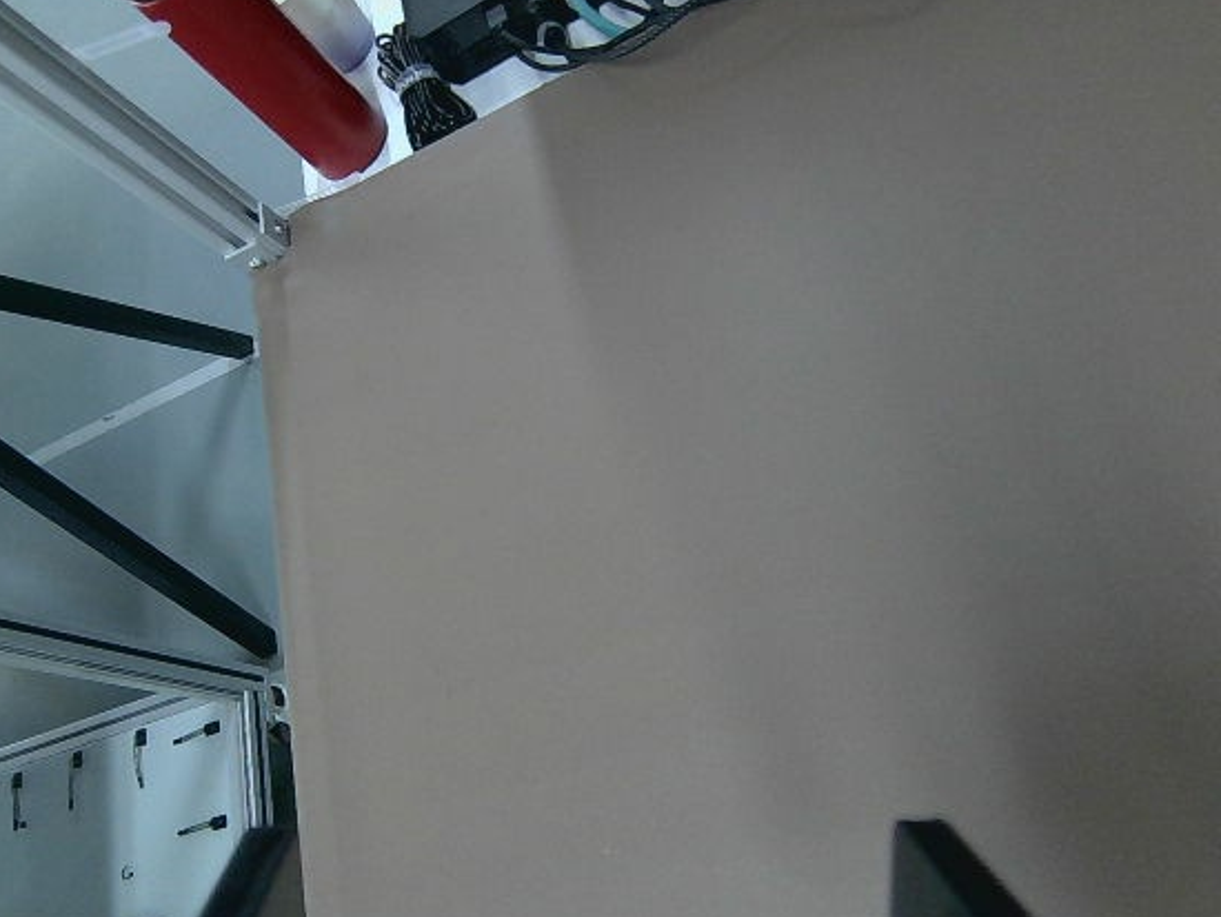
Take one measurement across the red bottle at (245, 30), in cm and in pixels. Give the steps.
True size: about 5.8 cm
Opposite edges: (209, 70), (272, 2)
Apparent size = sqrt((272 - 209)^2 + (70 - 2)^2) = 93 px
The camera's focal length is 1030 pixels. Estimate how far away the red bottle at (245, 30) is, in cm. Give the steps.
Depth = focal length * true size / apparent size = 1030 * 5.8 / 93 = 64.2 cm
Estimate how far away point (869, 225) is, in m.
0.499
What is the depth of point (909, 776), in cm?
41.0
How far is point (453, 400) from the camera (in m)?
0.582
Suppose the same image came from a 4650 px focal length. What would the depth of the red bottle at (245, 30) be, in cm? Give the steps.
Depth = focal length * true size / apparent size = 4650 * 5.8 / 93 = 290.0 cm
